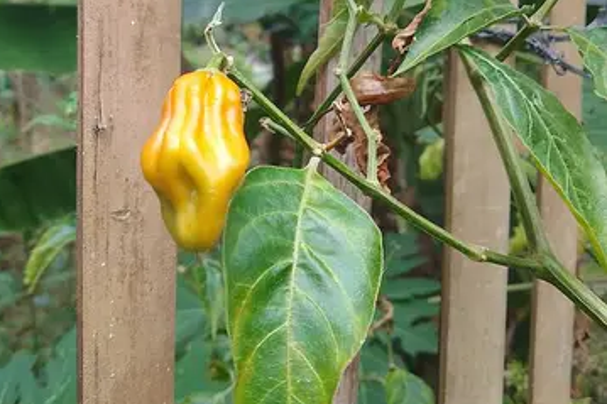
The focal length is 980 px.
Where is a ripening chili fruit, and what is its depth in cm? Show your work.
Location: (198, 156)
Opposite edges: (188, 249), (207, 70)
Size in the image = √((207 - 188)² + (249 - 70)²) = 180 px
Real size ≈ 4.8 cm
Depth = focal length × real size / size in the image = 980 × 4.8 / 180 = 26.1 cm
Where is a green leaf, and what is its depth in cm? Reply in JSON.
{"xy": [295, 316], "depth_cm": 24.5}
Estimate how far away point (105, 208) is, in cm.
36.6
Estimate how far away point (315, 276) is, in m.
0.249
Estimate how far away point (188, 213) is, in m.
0.262
